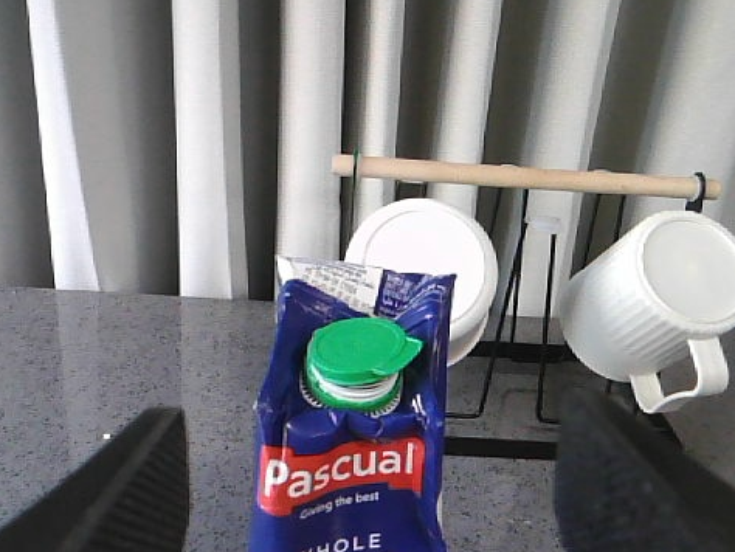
pixel x=112, y=476 depth (from camera): 89 mm
pixel x=420, y=323 depth (from camera): 248 mm
pixel x=475, y=121 depth (from camera): 590 mm
pixel x=473, y=272 depth (from camera): 417 mm
